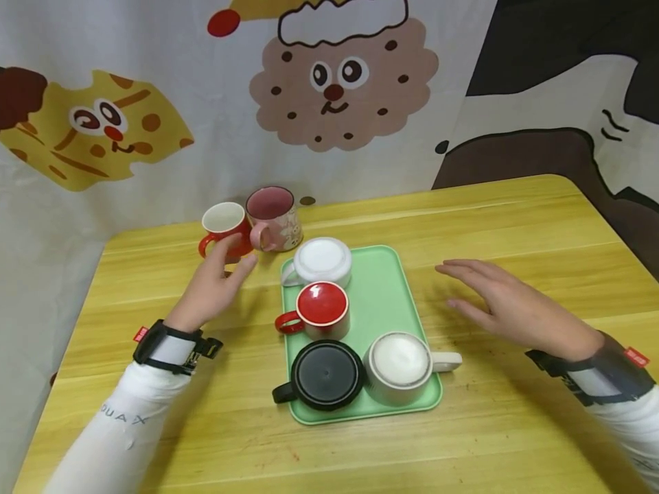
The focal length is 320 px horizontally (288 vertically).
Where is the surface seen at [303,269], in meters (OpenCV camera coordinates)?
(-0.041, 0.040, 0.511)

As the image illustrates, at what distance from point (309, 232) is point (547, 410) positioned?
48.8 centimetres

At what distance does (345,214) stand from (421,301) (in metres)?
0.255

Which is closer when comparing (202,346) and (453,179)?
(202,346)

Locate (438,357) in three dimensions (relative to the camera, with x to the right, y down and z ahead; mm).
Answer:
(144, 163, 430)

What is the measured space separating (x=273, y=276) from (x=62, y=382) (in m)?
0.385

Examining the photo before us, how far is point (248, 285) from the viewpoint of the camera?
1.928ft

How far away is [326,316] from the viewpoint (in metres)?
0.449

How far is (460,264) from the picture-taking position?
432 millimetres

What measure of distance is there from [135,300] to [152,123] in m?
0.362

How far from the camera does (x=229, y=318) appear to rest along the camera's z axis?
55.5 cm

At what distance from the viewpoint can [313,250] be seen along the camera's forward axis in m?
0.522

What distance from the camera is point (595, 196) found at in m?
0.638

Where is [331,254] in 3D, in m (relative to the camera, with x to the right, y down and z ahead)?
(0.003, 0.013, 0.516)

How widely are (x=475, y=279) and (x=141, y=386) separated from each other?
414 mm

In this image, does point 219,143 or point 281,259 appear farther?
point 281,259

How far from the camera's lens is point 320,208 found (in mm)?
696

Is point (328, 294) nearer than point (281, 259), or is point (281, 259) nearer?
point (328, 294)

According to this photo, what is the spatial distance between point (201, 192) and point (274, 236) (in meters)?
0.186

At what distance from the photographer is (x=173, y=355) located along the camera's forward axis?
1.216ft

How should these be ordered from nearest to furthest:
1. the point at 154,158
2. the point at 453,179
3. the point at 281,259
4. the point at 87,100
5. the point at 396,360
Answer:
the point at 396,360, the point at 87,100, the point at 154,158, the point at 281,259, the point at 453,179

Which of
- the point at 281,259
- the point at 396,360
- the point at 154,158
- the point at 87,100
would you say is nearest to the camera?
the point at 396,360

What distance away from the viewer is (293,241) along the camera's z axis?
2.010 feet
